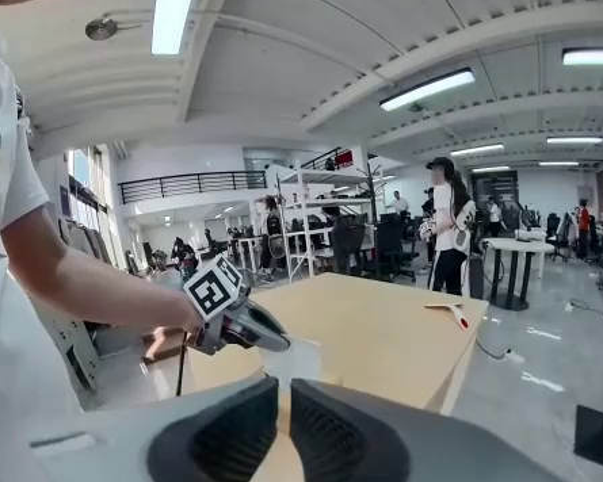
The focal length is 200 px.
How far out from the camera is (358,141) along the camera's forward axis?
4.12 m

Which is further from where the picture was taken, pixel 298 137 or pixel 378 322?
pixel 298 137

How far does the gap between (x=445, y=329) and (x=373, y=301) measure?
35.4cm

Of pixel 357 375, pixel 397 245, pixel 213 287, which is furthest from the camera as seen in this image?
pixel 397 245

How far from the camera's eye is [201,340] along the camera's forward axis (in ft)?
0.98

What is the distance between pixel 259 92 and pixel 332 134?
174.0 cm

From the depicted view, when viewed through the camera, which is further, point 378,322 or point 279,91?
point 279,91

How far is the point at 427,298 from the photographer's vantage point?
2.588ft

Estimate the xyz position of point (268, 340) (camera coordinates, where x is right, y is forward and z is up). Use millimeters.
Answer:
(-52, 305, -162)

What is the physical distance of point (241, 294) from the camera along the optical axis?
331 millimetres

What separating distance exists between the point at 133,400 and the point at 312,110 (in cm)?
416.5

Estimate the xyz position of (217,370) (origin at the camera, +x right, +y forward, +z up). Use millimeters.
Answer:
(-241, 485, -370)

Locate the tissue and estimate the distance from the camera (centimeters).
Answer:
(292, 358), 32.1 centimeters

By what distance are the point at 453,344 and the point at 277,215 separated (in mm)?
3163

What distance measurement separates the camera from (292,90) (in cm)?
243.6

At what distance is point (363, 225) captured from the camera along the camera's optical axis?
2.55 m

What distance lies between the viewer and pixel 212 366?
1.668 feet

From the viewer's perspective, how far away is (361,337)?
586mm
